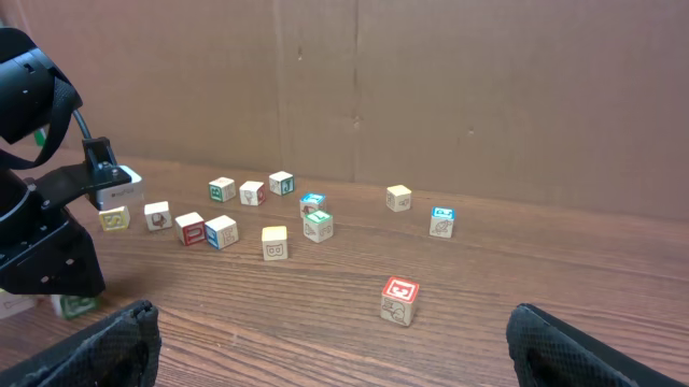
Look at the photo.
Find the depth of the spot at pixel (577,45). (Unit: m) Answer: 0.476 m.
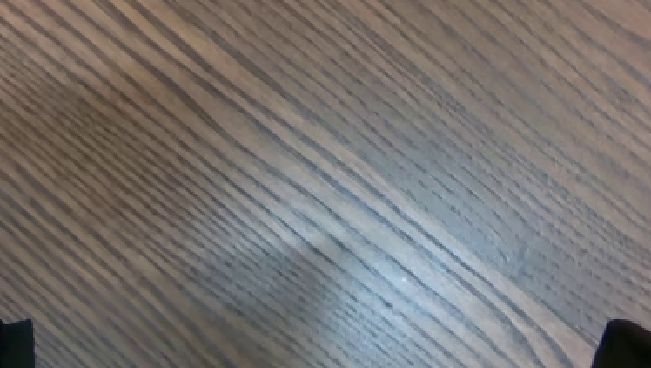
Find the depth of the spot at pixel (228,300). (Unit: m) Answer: 0.180 m.
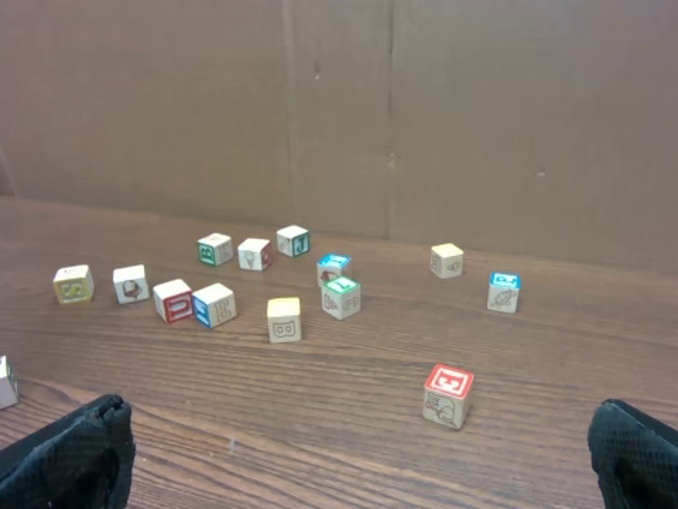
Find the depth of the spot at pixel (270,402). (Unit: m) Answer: 0.366 m.
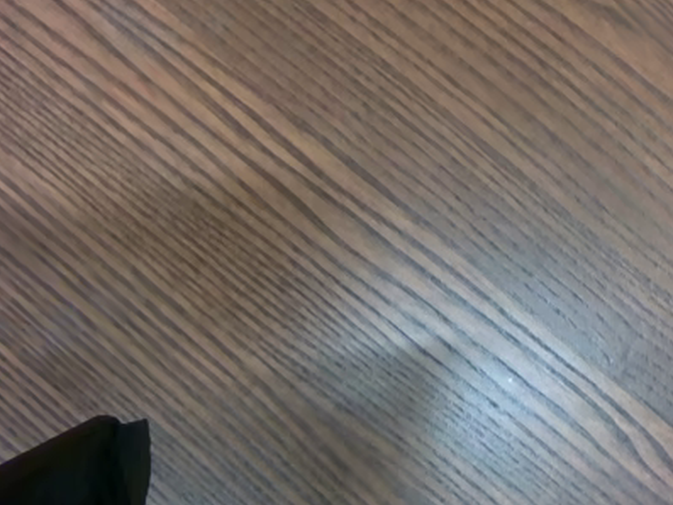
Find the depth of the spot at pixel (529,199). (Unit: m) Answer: 0.195 m.
